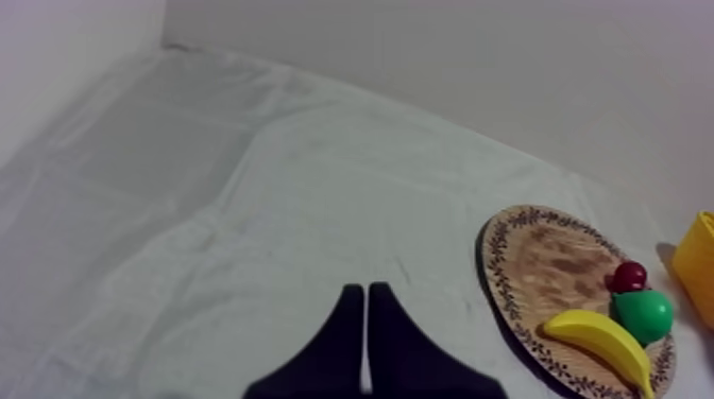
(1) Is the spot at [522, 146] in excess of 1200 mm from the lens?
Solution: No
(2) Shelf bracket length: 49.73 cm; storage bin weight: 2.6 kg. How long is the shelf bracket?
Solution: 49.73 cm
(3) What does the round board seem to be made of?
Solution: Wood, or something wood-like.
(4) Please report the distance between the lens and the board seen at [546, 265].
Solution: 438 mm
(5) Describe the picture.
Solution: A round, brown board with a leafy border holds a yellow banana and red and green round items on a pale surface, with a yellow object at the right edge and dark gripper fingers at the bottom.
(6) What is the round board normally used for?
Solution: It is normally used for serving or holding food.
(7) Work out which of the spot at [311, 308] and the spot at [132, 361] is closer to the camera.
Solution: The spot at [132, 361]
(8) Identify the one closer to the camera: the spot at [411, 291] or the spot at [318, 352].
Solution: The spot at [318, 352]
